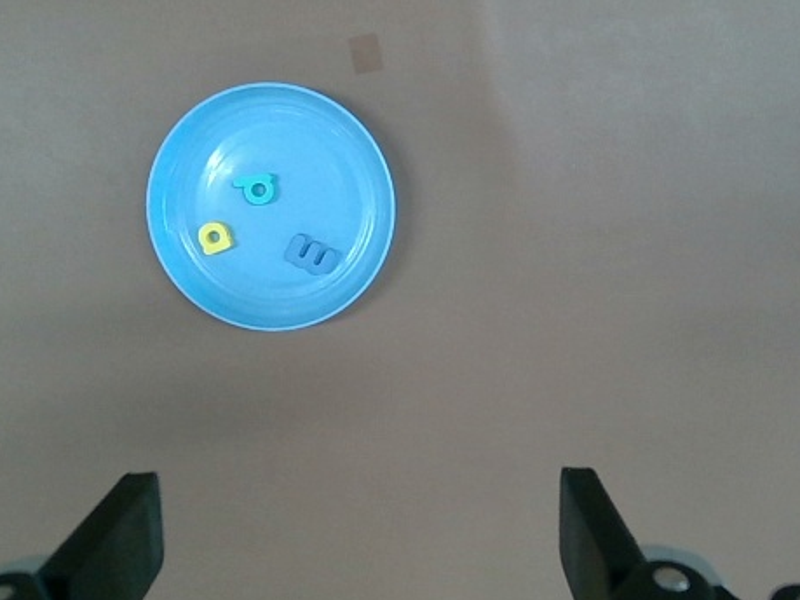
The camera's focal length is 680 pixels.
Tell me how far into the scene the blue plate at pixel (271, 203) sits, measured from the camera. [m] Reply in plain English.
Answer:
The z-distance from the camera to the blue plate at pixel (271, 203) is 0.557 metres.
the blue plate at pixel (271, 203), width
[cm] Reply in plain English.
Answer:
The blue plate at pixel (271, 203) measures 19.8 centimetres across.
